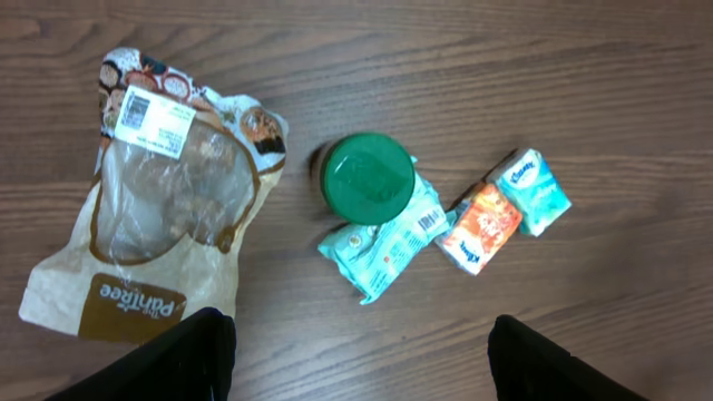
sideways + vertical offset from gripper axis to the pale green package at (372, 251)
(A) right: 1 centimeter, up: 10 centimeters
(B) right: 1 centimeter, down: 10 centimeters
(B)
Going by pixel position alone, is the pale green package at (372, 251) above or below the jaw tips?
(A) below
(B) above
(B)
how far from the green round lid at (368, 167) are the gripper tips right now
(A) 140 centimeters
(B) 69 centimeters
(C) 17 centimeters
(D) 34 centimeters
(C)
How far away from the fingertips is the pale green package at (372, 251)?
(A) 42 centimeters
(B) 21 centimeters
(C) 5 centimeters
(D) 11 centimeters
(B)
